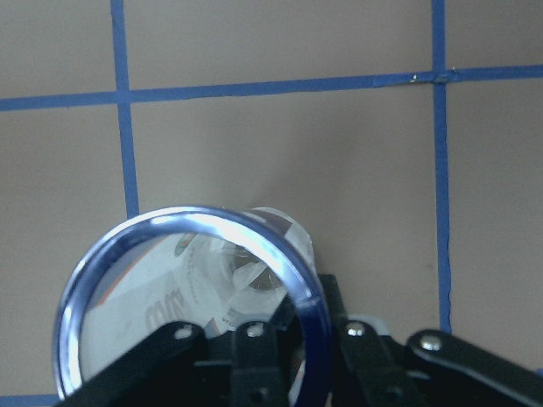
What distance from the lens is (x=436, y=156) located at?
0.31 meters

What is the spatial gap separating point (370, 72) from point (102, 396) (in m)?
0.28

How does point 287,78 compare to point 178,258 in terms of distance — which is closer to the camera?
point 178,258

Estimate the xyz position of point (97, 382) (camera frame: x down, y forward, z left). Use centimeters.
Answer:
(4.1, 9.5, 4.0)

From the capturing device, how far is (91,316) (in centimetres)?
15.3

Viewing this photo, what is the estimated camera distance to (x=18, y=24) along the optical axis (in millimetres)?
319

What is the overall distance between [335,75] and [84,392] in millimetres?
275

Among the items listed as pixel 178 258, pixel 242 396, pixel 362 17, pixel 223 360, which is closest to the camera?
pixel 242 396

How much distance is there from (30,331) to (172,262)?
21.5cm

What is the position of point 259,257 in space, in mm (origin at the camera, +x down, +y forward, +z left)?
(18, 133, 4)

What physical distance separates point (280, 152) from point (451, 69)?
14.4cm

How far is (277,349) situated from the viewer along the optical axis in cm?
10.5

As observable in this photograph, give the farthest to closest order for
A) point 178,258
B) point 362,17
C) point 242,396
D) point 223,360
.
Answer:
point 362,17 → point 178,258 → point 223,360 → point 242,396

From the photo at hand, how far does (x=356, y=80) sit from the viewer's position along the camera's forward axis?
31.0 cm

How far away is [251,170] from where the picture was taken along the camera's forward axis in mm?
317

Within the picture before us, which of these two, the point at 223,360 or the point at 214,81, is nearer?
the point at 223,360

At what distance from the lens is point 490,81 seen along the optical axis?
0.31 metres

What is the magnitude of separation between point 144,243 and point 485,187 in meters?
0.26

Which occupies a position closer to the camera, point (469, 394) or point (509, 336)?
point (469, 394)

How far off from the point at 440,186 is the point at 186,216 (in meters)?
0.23

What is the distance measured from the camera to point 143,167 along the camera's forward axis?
1.053 feet

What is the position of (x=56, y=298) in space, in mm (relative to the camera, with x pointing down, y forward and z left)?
(75, 330, 171)

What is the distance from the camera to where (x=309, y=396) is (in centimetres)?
12.6
